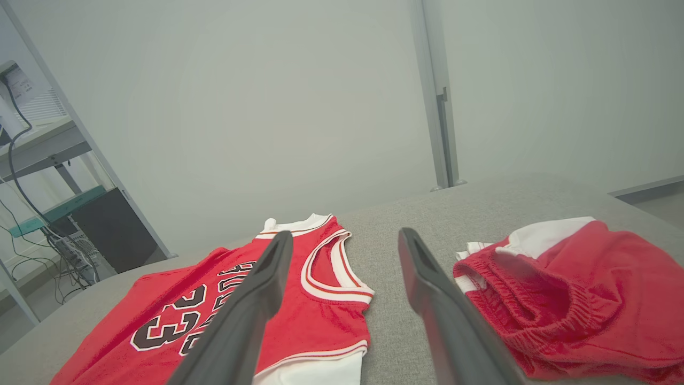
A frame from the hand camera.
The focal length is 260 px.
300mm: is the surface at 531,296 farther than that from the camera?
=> No.
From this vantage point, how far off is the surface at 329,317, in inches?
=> Somewhere near 10.6in.
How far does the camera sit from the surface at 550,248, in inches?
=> 9.3in from the camera.
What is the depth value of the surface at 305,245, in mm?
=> 410mm, roughly.
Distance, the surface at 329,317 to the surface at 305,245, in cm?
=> Roughly 15.5cm in a straight line.
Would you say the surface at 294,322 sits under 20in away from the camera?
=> Yes.
